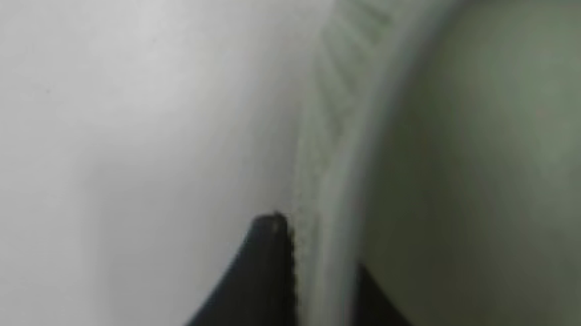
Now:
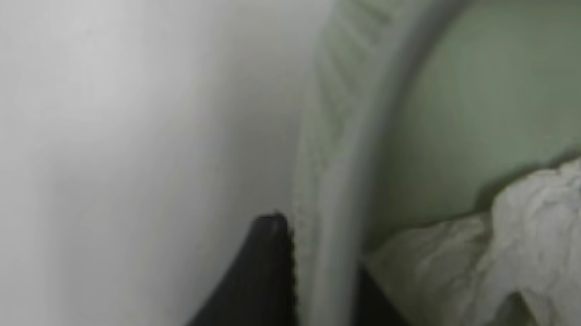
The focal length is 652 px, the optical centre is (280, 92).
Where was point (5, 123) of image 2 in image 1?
[78, 126]
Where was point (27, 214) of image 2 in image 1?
[100, 215]
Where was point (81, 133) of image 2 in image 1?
[149, 134]
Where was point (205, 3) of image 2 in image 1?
[265, 2]
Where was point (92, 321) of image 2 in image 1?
[165, 318]
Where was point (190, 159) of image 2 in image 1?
[255, 157]
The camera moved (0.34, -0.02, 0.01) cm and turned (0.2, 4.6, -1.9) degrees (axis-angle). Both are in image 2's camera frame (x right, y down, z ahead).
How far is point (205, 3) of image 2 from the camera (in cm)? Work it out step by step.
Same point in image 1: (265, 2)
Lens distortion: small
With the camera's turn undone = (265, 2) rotated by (-0.2, -4.6, 1.9) degrees = (215, 3)
Disparity in x = 215 - 205 = 10 px
Pixels from centre = 215 - 280 = -65 px
Depth = (focal length × move right - pixels from centre × move ahead) / disparity = (652 × 0.34 - (-65) × 0.01) / 10 = (221.68 - (-0.65)) / 10 = 222.33 / 10 = 22.2 cm
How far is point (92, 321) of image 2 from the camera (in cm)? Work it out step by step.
Same point in image 1: (165, 318)
Lens distortion: small
With the camera's turn undone = (165, 318) rotated by (-0.2, -4.6, 1.9) degrees = (102, 320)
Disparity in x = 102 - 92 = 10 px
Pixels from centre = 102 - 280 = -178 px
Depth = (focal length × move right - pixels from centre × move ahead) / disparity = (652 × 0.34 - (-178) × 0.01) / 10 = (221.68 - (-1.78)) / 10 = 223.46 / 10 = 22.3 cm
